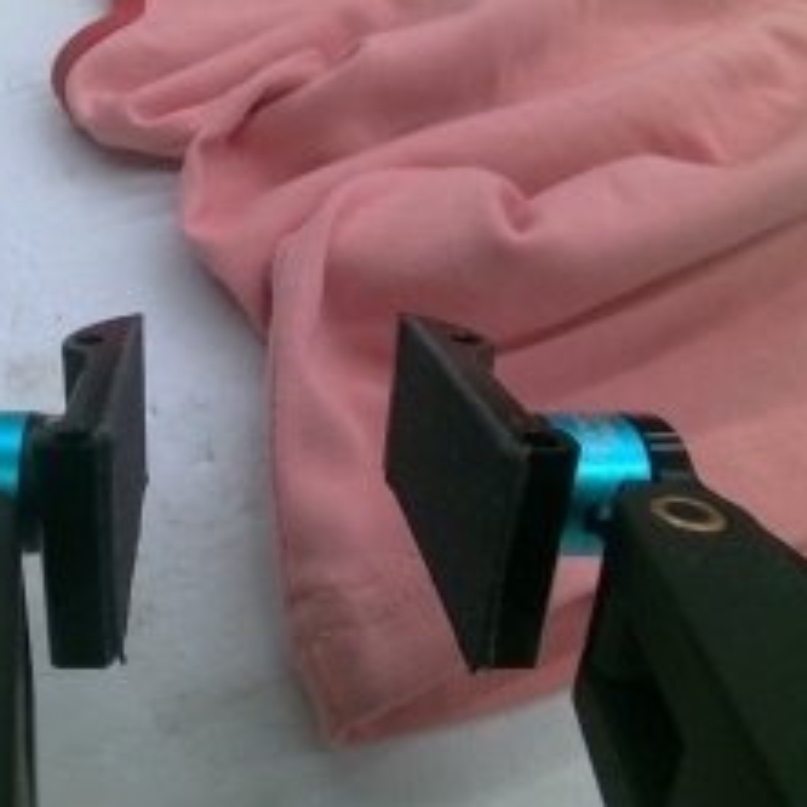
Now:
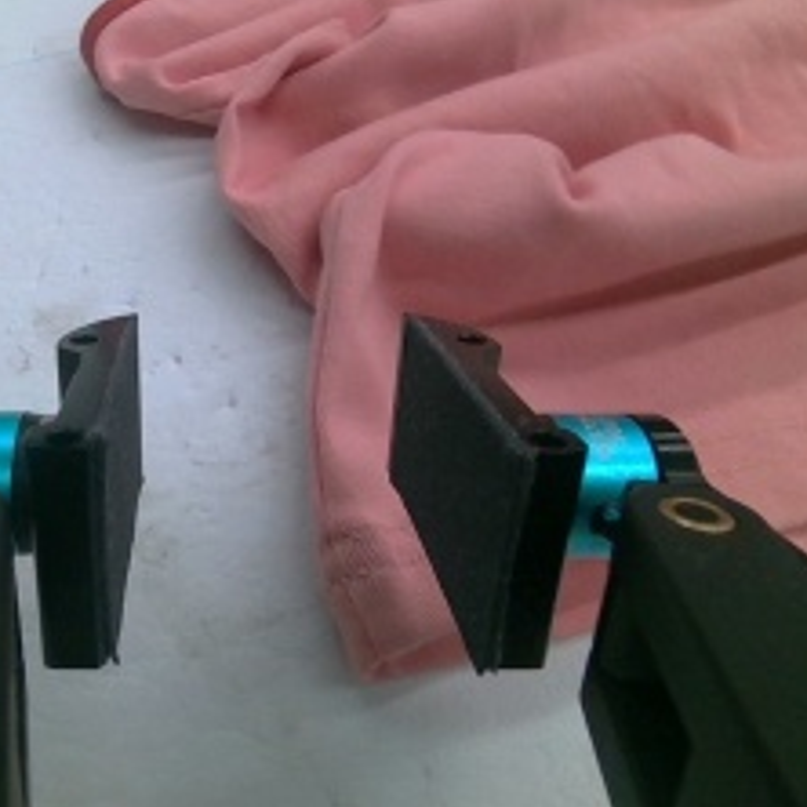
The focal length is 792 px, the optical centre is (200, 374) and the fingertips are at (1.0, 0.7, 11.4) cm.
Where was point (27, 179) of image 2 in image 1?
out of view
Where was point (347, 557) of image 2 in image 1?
[310, 619]
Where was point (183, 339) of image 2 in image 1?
[160, 390]
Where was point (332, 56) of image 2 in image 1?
[303, 87]
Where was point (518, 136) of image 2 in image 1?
[468, 170]
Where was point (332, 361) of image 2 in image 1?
[288, 408]
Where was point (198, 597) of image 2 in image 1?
[175, 669]
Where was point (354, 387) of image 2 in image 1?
[314, 430]
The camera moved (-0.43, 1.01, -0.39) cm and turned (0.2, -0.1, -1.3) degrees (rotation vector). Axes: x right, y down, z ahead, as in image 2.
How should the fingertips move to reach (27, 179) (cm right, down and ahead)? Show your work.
Match in image 1: out of view, so can't triangulate
Estimated depth ≈ 18.1 cm
Right of the camera = (x − centre x) × depth / focal length = (27 − 200) × 18.1 / 792 = -4.0 cm
Down from the camera = (y − centre y) × depth / focal length = (179 − 374) × 18.1 / 792 = -4.5 cm
From the fingertips = (right, down, depth) − fingertips = (-4.0, -4.5, 18.1) − (1.0, 0.7, 11.4) = (-5.0, -5.2, 6.7) cm
Would the fingertips close on that exact spot? no
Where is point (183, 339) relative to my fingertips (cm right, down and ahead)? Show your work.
Match in image 1: (160, 390)
Lens distortion: small
Corrected for the turn = (160, 390) rotated by (-0.2, 0.1, 1.3) degrees = (161, 392)
Shift in y = 392 − 339 = 53 px
Pixels from centre = 392 − 374 = 18 px
Depth = (focal length × move down − pixels from centre × move ahead) / shift = (792 × 1.01 − 18 × (-0.39)) / 53 = (799.92 − (-7.02)) / 53 = 806.94 / 53 = 15.2 cm
Right of the camera = (x − centre x) × depth / focal length = (183 − 200) × 15.2 / 792 = -0.3 cm
Down from the camera = (y − centre y) × depth / focal length = (339 − 374) × 15.2 / 792 = -0.7 cm
From the fingertips = (right, down, depth) − fingertips = (-0.3, -0.7, 15.2) − (1.0, 0.7, 11.4) = (-1.3, -1.4, 3.8) cm
Would the fingertips close on that exact spot? no
